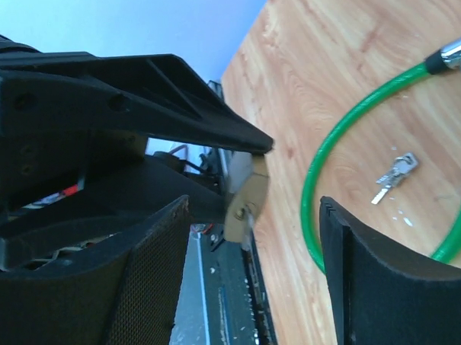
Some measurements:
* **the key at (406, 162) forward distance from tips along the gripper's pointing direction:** 104 millimetres
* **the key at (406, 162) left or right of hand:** right
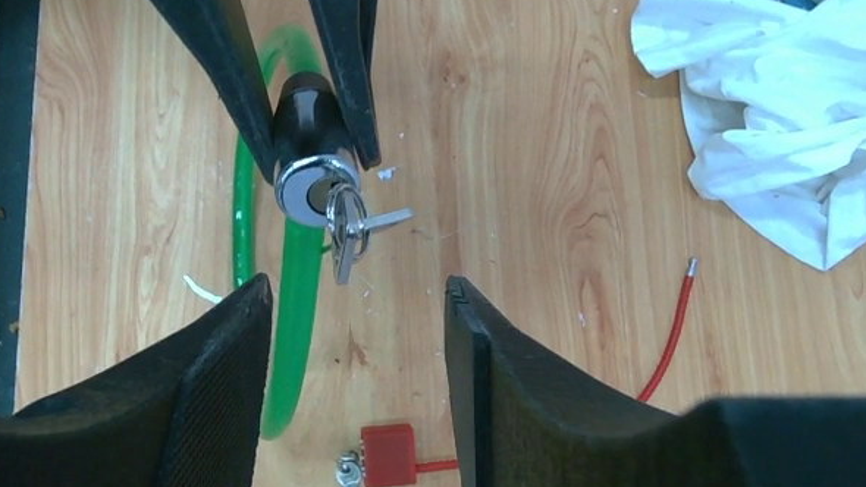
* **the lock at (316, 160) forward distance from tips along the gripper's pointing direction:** 27 millimetres
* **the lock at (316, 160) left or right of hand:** left
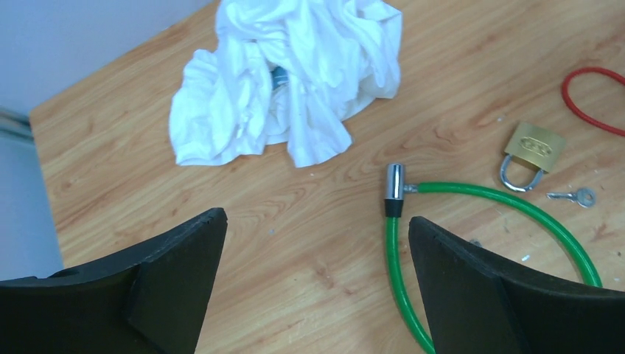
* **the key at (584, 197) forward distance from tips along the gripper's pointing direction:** 116 millimetres
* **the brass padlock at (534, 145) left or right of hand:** right
